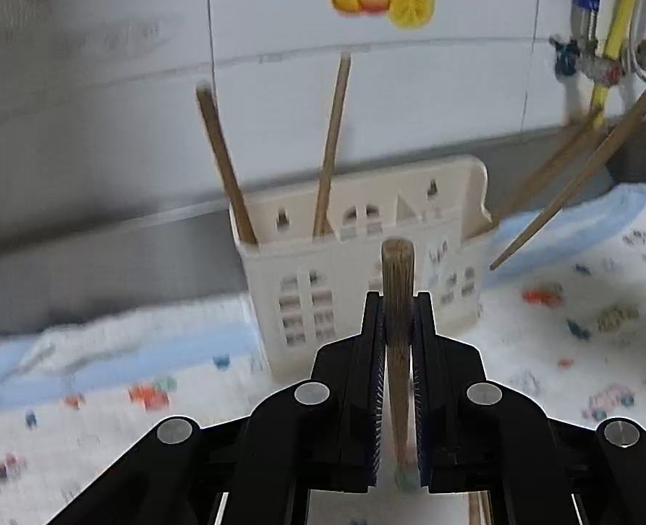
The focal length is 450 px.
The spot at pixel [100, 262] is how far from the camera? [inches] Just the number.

13.9

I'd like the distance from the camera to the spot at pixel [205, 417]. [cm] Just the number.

33.4

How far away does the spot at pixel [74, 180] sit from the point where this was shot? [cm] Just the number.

33.5

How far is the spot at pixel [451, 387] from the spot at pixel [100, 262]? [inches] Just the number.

13.7

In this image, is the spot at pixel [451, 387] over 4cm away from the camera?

yep

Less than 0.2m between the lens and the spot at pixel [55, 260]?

nope

